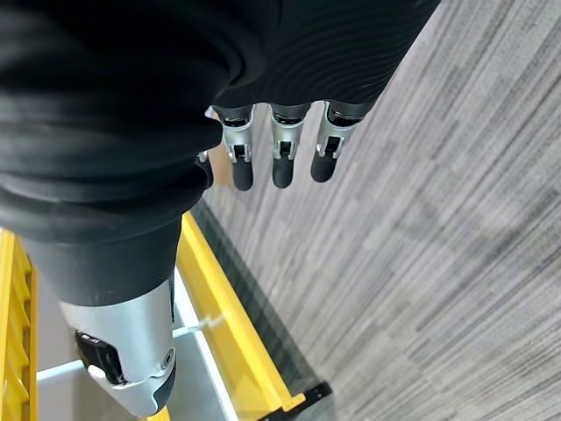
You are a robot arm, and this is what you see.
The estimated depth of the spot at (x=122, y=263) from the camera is 2.5 in.
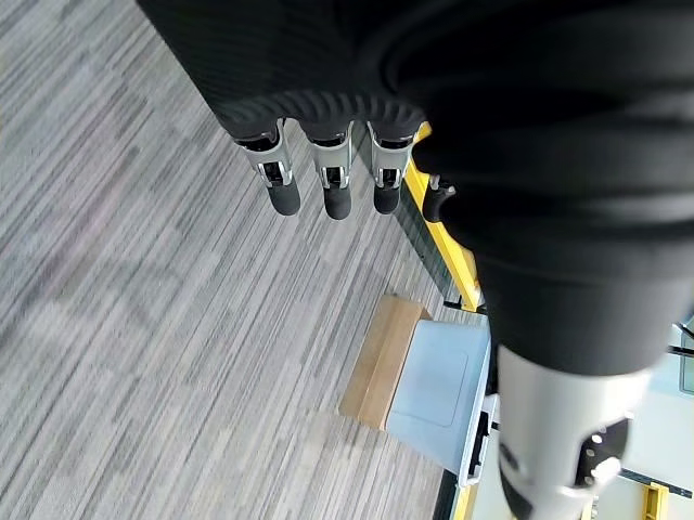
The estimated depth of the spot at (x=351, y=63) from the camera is 2.6 in.
